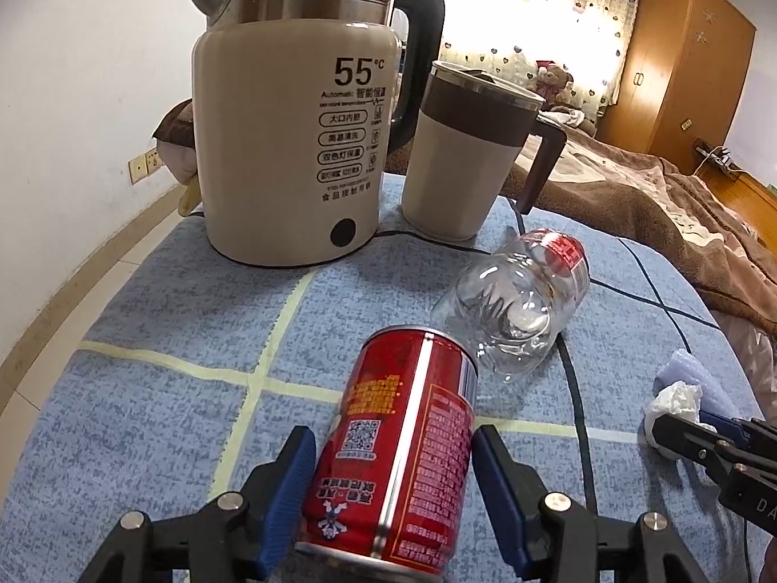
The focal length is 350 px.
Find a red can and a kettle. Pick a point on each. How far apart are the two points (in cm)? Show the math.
Red can: at (383, 507), depth ≈ 8.5 cm
Kettle: at (300, 112), depth ≈ 15.2 cm
Offset across the image ≈ 17.0 cm
Depth offset = 15.2 - 8.5 = 6.7 cm
Straight-line distance = √(offset across the image² + depth offset²) = √(17.0² + 6.7²) = 18.3 cm
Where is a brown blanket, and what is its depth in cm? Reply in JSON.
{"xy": [627, 195], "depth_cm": 49.2}
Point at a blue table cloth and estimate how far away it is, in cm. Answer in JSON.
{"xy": [189, 383], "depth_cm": 14.8}
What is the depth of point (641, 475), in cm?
15.1
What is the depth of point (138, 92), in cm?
70.9
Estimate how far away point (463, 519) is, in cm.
13.0
